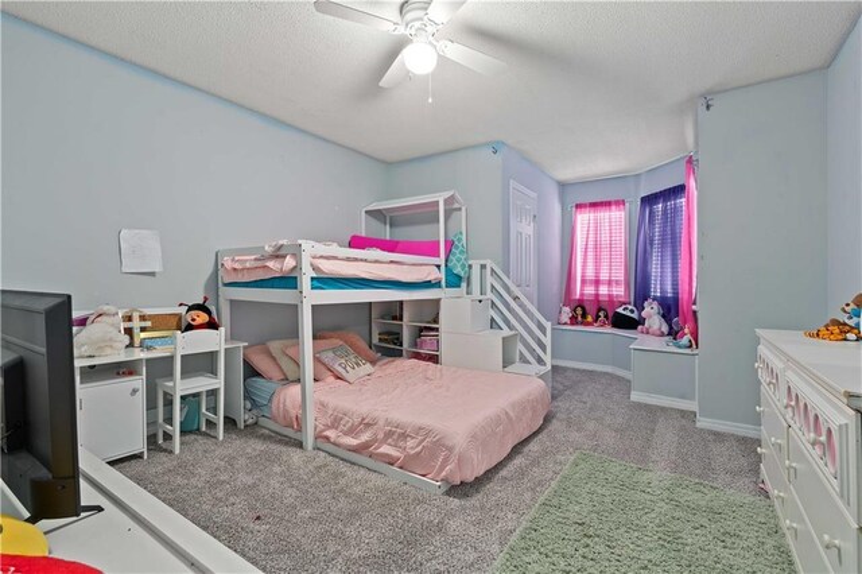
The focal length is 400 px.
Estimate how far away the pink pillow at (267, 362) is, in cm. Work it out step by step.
Edges: (244, 347), (285, 379)
Real span ≈ 41.8 cm
Apparent span = √((285 - 244)² + (379 - 347)²) = 52 px
Depth = focal length × real span / apparent span = 400 × 41.8 / 52 = 321.5 cm
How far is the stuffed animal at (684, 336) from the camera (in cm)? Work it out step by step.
Edges: (667, 343), (697, 343)
Real span ≈ 28.3 cm
Apparent span = 697 - 667 = 30 px
Depth = focal length × real span / apparent span = 400 × 28.3 / 30 = 377.3 cm
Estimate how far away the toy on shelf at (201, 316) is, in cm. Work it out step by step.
Edges: (182, 330), (219, 325)
Real span ≈ 27.0 cm
Apparent span = √((219 - 182)² + (330 - 325)²) = 37 px
Depth = focal length × real span / apparent span = 400 × 27.0 / 37 = 291.9 cm
